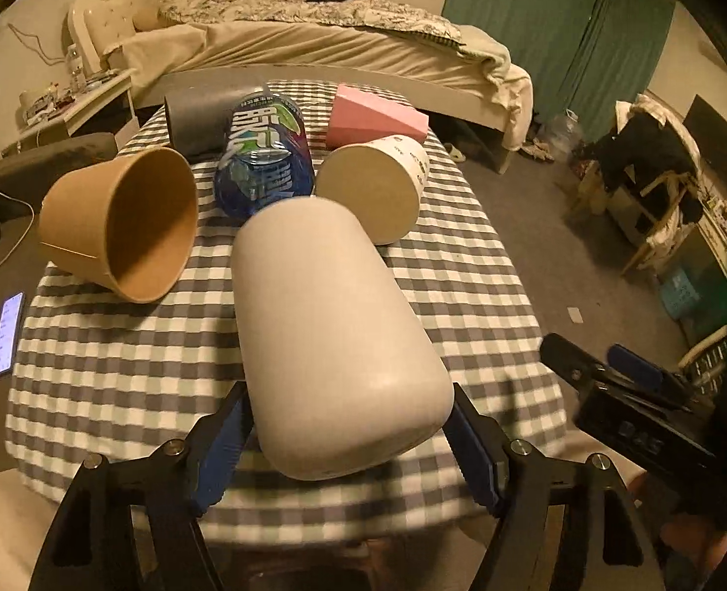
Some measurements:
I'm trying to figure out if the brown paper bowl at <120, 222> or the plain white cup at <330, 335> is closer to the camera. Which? The plain white cup
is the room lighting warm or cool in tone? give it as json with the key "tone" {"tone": "warm"}
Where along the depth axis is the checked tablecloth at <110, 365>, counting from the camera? 13 cm
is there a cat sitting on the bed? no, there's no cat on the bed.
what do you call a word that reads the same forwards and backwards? a palindrome
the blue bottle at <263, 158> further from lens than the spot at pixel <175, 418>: Yes
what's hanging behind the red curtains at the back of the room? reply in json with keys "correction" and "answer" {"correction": "the curtains are green, not red", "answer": "can't see what's behind them"}
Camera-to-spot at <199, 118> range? 21 cm
